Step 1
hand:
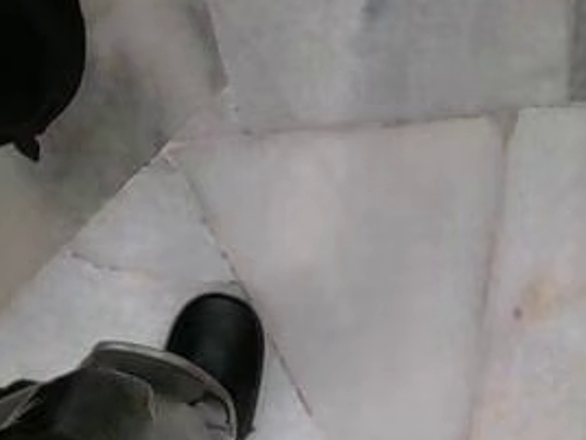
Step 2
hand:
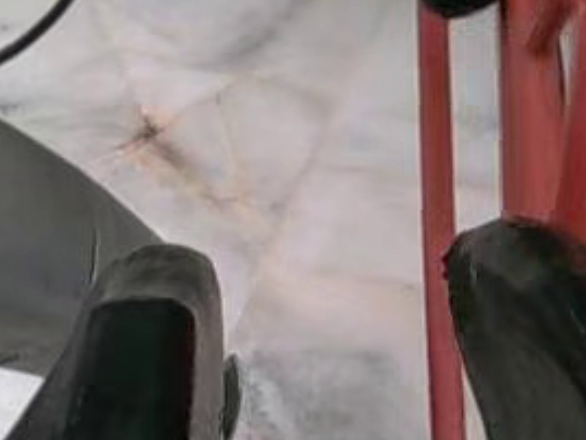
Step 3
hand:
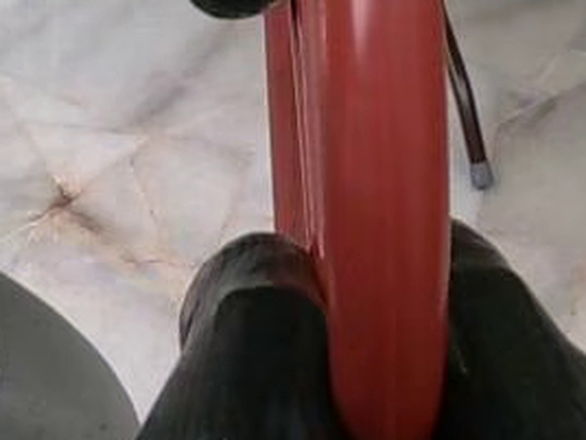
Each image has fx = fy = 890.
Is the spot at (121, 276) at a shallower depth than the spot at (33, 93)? yes
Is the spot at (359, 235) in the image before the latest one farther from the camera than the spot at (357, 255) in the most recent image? yes
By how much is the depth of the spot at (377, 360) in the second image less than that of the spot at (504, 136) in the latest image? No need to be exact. 171 millimetres
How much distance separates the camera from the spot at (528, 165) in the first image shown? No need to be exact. 639 millimetres
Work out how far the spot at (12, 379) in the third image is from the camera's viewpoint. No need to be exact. 319 millimetres
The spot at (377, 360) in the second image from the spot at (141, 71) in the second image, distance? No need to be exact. 534 millimetres
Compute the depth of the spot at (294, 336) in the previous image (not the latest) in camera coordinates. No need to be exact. 958 millimetres
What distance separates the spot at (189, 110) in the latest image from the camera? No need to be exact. 1192 millimetres
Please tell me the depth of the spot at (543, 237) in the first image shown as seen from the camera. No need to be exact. 638 millimetres
